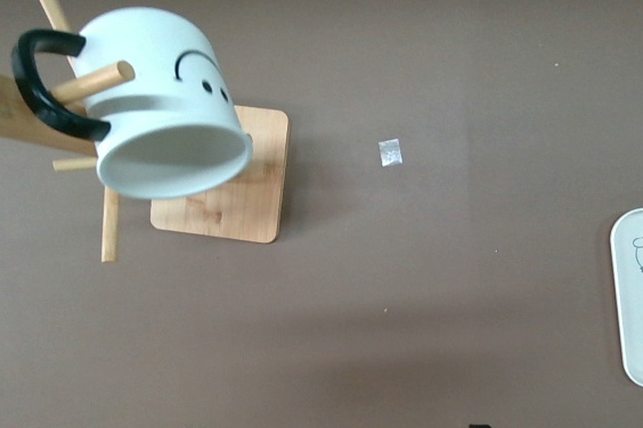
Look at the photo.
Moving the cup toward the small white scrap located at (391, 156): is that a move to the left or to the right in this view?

right

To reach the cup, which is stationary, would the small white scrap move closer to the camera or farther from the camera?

closer

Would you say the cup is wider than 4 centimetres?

yes

